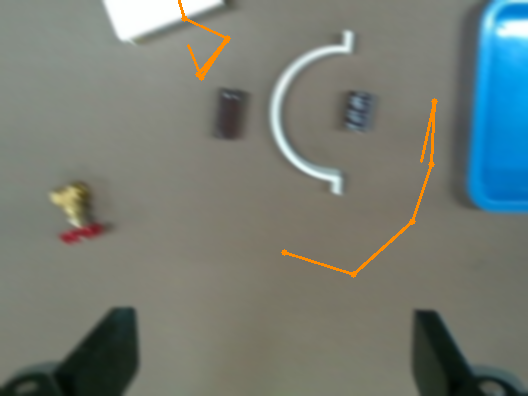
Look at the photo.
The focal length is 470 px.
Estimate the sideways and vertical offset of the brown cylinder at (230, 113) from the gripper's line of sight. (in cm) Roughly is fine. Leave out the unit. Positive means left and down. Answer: 8, -8
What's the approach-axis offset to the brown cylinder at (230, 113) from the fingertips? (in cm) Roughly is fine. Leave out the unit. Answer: 42
